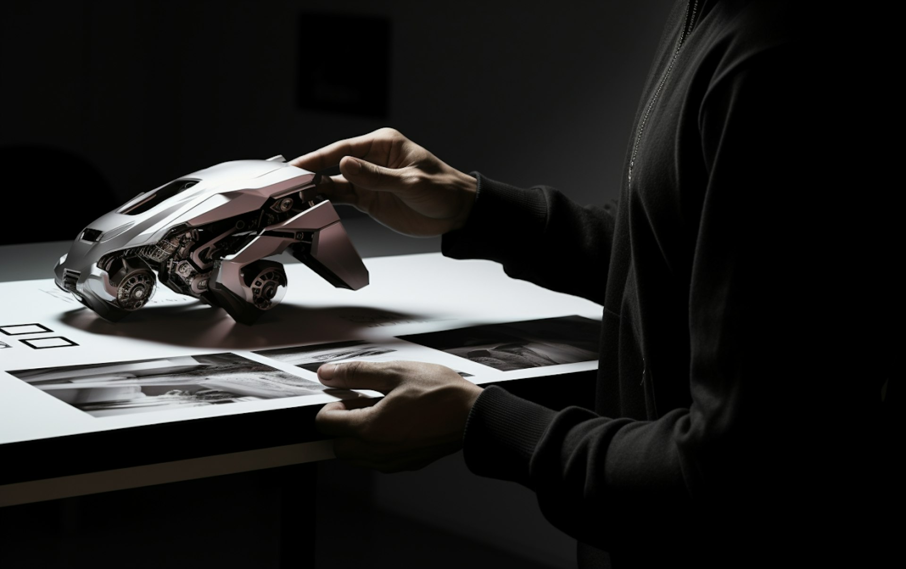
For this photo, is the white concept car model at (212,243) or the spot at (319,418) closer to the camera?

The spot at (319,418)

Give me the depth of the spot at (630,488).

Approximately 1.19 m

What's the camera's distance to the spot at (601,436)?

Approximately 1.22 m

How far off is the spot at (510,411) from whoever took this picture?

Approximately 1.27 m

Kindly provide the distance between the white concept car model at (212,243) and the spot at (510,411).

Approximately 0.39 m

